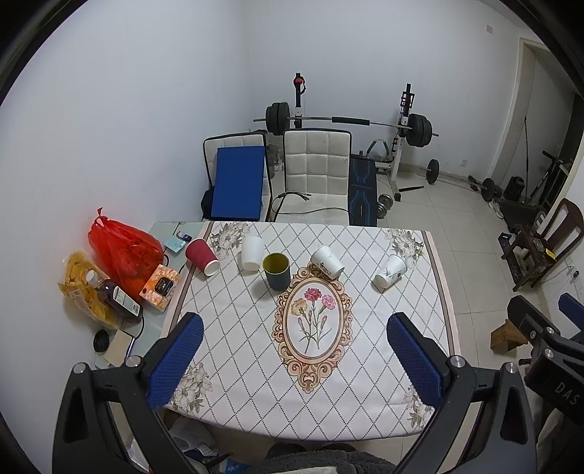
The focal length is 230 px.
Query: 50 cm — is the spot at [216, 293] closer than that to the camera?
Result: No.
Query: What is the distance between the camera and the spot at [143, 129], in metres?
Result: Its depth is about 0.678 m.
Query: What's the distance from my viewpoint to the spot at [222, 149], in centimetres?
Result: It's roughly 122.9 cm from the lens.
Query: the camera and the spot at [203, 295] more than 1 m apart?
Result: No.
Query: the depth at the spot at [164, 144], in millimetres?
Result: The depth is 842 mm.
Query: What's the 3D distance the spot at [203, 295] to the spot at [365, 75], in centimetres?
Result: The distance is about 217.5 cm.
